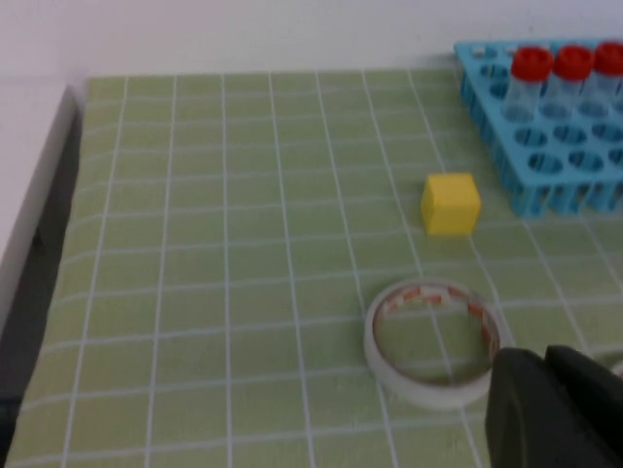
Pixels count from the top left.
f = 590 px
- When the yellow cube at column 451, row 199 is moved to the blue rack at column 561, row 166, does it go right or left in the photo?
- right
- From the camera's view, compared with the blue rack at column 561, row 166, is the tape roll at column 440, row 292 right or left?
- left
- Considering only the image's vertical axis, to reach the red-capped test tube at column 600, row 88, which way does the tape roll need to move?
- up
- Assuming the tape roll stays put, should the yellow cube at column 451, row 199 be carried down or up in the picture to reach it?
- down
